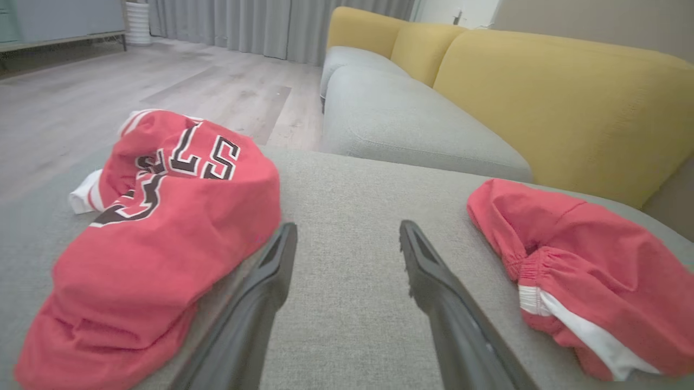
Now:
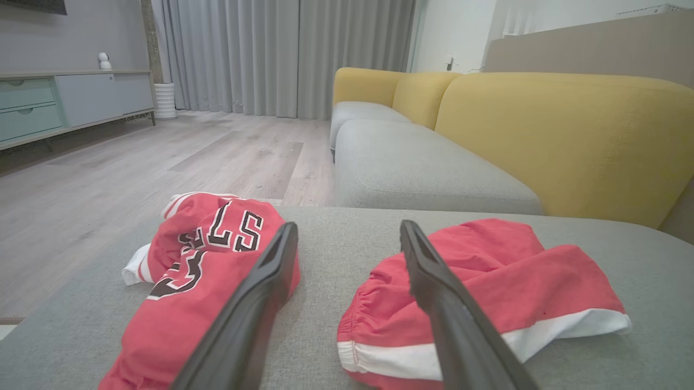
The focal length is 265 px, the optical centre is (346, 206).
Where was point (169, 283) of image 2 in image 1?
[119, 209]
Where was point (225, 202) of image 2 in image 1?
[194, 124]
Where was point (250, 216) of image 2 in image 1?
[224, 143]
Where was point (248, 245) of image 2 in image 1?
[220, 174]
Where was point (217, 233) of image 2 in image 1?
[181, 157]
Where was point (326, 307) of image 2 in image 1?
[307, 254]
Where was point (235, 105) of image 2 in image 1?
[218, 38]
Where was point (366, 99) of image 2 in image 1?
[363, 47]
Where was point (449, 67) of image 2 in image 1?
[456, 21]
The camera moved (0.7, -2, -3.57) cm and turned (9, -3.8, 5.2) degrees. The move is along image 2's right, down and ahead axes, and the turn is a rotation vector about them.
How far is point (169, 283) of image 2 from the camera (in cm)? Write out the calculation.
In image 1: (119, 209)
Lens distortion: too large to triangulate
Depth ≈ 21.8 cm
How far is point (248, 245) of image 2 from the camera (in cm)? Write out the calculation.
In image 1: (220, 174)
Lens distortion: small
Corrected for the turn = (220, 174) rotated by (-9, 3.8, -5.2) degrees = (241, 226)
Disparity in y = 226 − 245 = -19 px
Pixels from centre = 226 − 206 = 20 px
Depth = (focal length × move down − pixels from centre × move ahead) / disparity = (265 × (-2) − 20 × (-3.57)) / (-19) = (-530 − (-71.4)) / (-19) = -458.6 / (-19) = 24.1 cm
